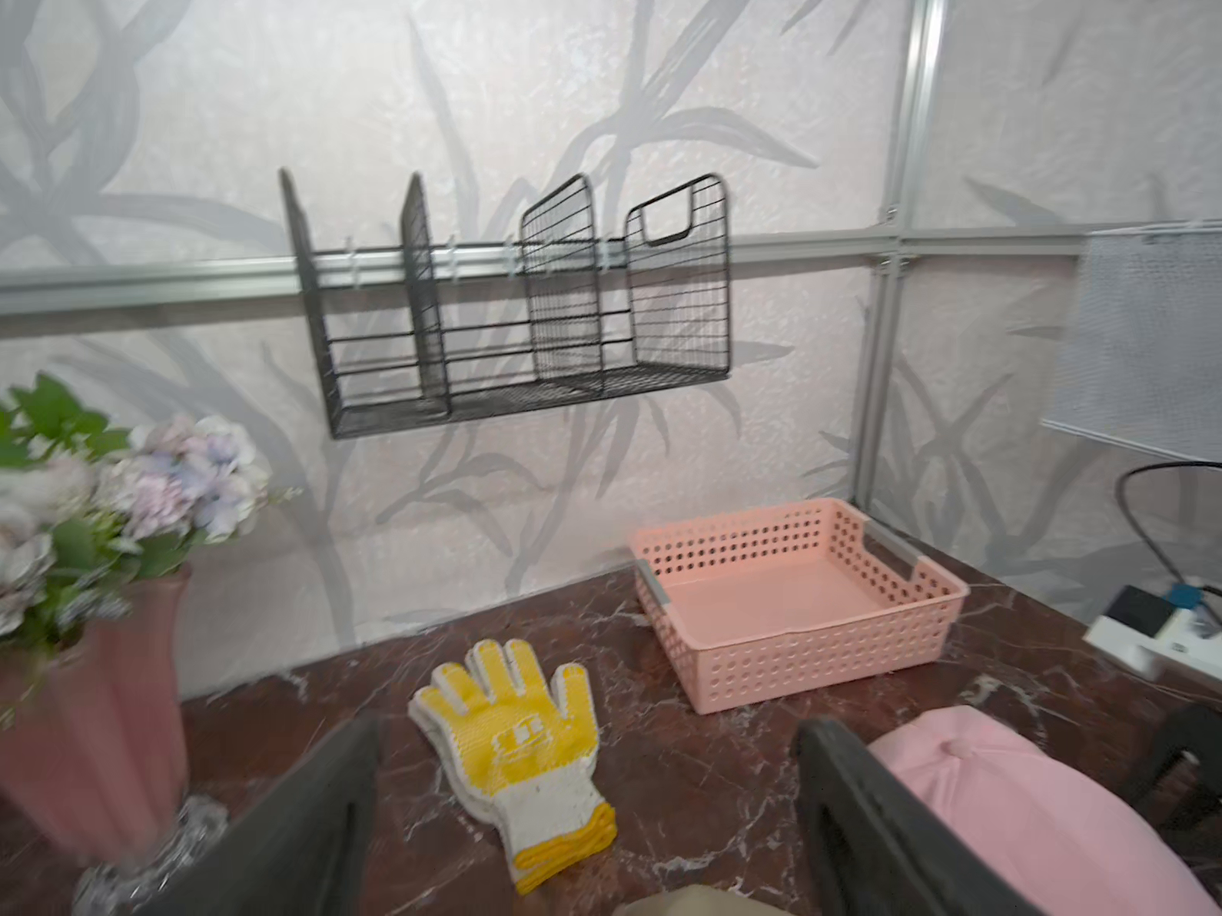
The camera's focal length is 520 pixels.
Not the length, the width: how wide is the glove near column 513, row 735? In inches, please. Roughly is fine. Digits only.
5
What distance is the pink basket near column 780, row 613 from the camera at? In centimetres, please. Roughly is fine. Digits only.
60
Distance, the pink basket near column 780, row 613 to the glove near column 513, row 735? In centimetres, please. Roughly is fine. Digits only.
33
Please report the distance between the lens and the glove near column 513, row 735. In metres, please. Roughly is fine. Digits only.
0.46
